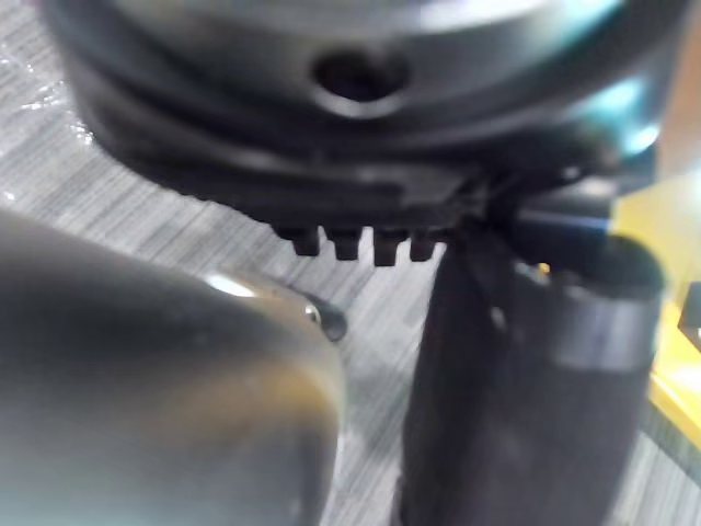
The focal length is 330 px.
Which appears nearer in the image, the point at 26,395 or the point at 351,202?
the point at 351,202

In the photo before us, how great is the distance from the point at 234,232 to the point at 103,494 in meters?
0.52

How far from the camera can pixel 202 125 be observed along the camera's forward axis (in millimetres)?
48

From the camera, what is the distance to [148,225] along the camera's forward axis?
540 millimetres

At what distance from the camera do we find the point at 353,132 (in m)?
0.05

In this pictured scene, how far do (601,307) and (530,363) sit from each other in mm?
11

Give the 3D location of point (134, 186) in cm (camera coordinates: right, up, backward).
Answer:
(-38.2, 15.6, -54.0)

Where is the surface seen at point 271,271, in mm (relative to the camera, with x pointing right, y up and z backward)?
(-166, 17, -575)

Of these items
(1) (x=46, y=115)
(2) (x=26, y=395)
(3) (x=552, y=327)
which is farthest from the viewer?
(1) (x=46, y=115)

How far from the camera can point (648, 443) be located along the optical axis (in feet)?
2.12

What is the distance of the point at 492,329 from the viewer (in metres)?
0.05

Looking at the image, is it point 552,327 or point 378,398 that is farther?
point 378,398

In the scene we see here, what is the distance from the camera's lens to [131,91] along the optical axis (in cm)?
4.5

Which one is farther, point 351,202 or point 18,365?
point 18,365

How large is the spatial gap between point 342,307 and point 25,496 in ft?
1.74

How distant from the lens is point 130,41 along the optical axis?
0.137 feet

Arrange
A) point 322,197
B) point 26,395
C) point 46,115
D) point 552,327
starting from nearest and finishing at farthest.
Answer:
point 552,327 < point 322,197 < point 26,395 < point 46,115

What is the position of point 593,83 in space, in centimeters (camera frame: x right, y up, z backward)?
(3.0, 2.6, -4.3)

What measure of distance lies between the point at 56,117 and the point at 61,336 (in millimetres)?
639

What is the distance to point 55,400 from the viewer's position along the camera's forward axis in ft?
0.30

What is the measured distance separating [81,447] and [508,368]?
117 mm

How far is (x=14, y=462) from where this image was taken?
0.246 ft

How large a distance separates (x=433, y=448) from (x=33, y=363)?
0.12m
